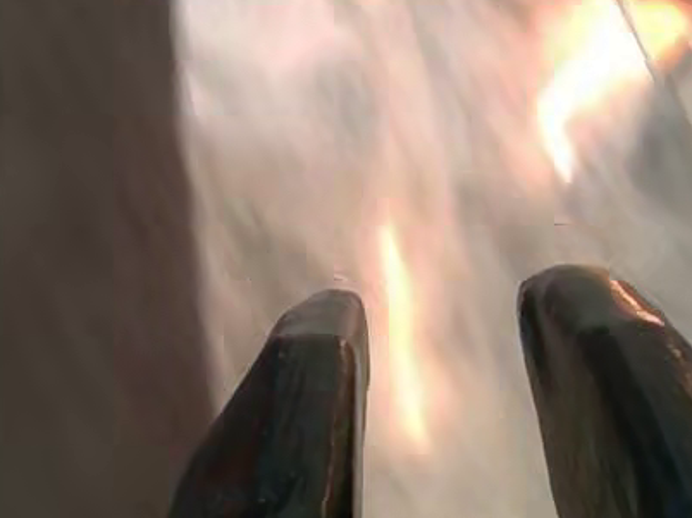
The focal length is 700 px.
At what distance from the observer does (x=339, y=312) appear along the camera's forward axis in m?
0.085

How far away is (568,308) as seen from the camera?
7.9 cm

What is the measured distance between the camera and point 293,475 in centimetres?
5.9

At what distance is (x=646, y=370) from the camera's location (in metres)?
0.065

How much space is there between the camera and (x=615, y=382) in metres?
0.066

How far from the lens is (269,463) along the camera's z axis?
0.196ft

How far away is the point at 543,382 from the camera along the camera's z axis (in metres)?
0.089

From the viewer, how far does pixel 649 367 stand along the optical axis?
0.066 metres

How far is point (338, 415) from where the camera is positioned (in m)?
0.064
